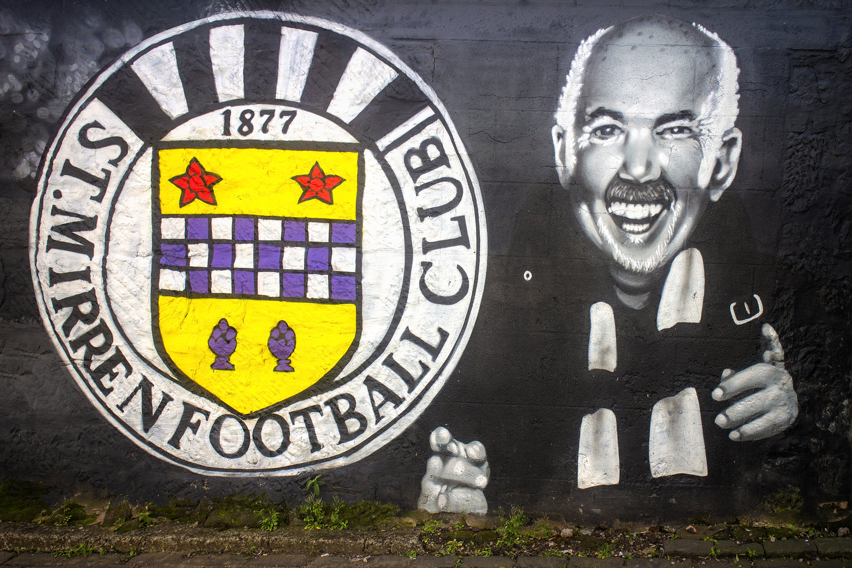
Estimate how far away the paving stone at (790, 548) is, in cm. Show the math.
Endpoints: (764, 548), (816, 548)
True size ≈ 32.6 cm
Size in the image = 816 − 764 = 52 px
Focal length ≈ 440 px
Depth = focal length × true size / size in the image = 440 × 32.6 / 52 = 275.8 cm
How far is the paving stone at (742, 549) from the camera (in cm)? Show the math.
Endpoints: (715, 548), (764, 549)
True size ≈ 30.0 cm
Size in the image = √((764 − 715)² + (549 − 548)²) = 49 px
Depth = focal length × true size / size in the image = 440 × 30.0 / 49 = 269.4 cm
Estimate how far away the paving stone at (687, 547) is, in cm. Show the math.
Endpoints: (663, 547), (712, 547)
True size ≈ 30.3 cm
Size in the image = 712 − 663 = 49 px
Depth = focal length × true size / size in the image = 440 × 30.3 / 49 = 272.1 cm
